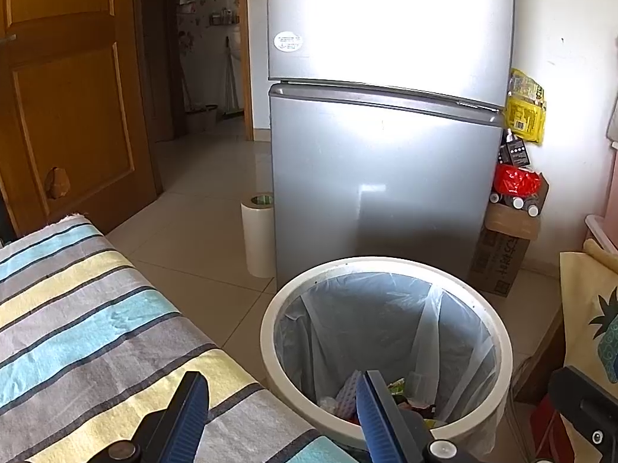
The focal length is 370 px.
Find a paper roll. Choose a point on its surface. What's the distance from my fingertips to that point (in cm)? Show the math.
Where the fingertips would meet: pixel (284, 379), depth ≈ 13.1 cm
Paper roll: pixel (259, 237), depth ≈ 109.7 cm
Forward = object depth - fingertip depth = 109.7 - 13.1 = 96.6 cm
Right of the fingertips ≈ -7.8 cm
Down from the fingertips ≈ -17.7 cm
Straight-line distance = √(forward² + right² + down²) = √(96.6² + (-7.8)² + (-17.7)²) = 98.5 cm
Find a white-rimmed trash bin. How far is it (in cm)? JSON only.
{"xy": [497, 337], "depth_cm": 31.2}
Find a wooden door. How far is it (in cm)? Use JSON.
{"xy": [51, 47], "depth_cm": 90.4}
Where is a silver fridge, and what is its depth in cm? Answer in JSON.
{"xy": [385, 107], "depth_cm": 61.1}
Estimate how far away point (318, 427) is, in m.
0.255
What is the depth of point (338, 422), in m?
0.252
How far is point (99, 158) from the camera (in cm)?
132.6
